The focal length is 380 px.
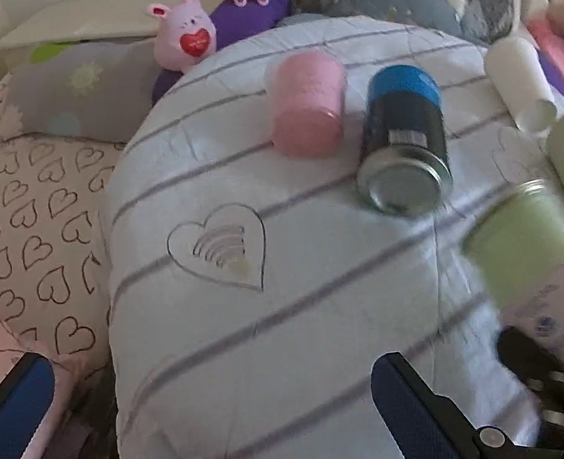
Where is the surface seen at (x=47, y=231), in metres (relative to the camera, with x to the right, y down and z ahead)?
(-0.531, 0.001, 0.758)

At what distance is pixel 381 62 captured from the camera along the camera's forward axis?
386 mm

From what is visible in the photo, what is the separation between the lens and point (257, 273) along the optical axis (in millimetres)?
230

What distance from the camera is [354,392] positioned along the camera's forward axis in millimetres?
189

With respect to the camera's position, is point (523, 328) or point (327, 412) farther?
point (327, 412)

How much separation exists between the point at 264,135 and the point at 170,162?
0.08 meters

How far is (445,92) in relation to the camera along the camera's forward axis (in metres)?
0.36

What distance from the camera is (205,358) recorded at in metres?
0.20

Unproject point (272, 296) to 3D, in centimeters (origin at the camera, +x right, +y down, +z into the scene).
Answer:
(-0.5, 3.9, 22.1)

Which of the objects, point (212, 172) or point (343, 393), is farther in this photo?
point (212, 172)

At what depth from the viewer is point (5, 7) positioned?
1279 mm

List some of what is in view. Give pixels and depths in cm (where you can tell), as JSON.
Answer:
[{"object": "table", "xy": [281, 334], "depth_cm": 20.7}, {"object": "pink cup", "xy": [309, 109], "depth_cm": 25.5}, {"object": "white paper cup", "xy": [522, 83]}]

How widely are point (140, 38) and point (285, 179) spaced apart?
3.308 feet

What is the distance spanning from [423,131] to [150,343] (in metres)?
0.21

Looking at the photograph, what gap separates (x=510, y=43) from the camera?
1.052 feet

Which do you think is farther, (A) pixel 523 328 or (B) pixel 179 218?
(B) pixel 179 218

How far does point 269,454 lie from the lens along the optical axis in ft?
0.56

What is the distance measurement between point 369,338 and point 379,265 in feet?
0.16
